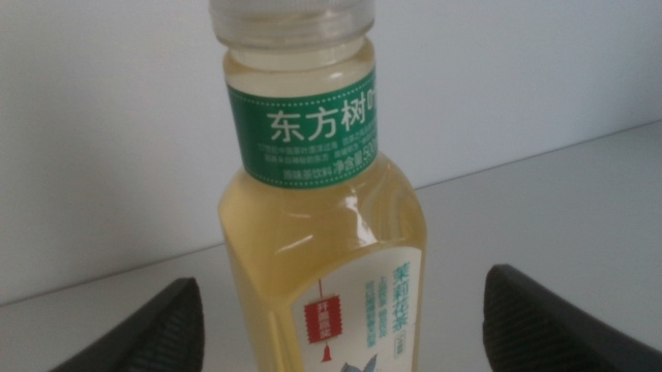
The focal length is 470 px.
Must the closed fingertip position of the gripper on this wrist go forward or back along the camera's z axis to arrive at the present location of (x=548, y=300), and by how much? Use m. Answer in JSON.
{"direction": "back", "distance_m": 0.024}

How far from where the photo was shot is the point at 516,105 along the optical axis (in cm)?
34.8

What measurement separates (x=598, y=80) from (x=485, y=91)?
0.319 ft

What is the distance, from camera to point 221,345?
268 millimetres

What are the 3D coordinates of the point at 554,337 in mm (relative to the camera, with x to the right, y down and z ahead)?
(40, 27, 85)

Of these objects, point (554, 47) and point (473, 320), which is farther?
point (554, 47)

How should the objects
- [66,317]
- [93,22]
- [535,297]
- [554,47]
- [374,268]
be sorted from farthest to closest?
[554,47]
[66,317]
[93,22]
[374,268]
[535,297]

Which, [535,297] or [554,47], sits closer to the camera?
[535,297]

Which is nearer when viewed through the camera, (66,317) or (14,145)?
(14,145)

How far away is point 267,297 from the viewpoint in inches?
5.15

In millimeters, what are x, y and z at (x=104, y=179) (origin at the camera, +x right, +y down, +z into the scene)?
(-139, -6, 284)

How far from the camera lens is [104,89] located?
254 mm

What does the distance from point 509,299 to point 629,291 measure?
0.22m

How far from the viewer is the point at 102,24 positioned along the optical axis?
0.774 feet

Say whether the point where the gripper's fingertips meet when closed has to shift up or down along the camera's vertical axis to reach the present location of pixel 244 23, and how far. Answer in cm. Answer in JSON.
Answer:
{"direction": "up", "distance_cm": 12.0}

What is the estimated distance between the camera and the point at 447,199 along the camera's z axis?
357 mm

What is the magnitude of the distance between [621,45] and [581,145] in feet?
0.30

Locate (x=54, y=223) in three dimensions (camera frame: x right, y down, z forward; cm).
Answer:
(-17.4, 2.2, 29.1)

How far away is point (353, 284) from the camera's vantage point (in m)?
0.13

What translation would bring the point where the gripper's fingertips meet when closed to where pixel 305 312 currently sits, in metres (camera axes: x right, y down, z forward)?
(-0.012, 0.007, 0.014)

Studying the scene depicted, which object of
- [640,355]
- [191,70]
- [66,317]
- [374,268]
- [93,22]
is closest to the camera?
[640,355]

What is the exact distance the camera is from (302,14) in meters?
0.27

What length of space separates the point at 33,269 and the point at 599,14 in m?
0.42

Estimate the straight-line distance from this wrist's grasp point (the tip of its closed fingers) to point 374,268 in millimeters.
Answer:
16

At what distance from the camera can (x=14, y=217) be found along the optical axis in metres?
0.28

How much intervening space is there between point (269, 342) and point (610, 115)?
358mm

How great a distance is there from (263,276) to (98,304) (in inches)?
8.39
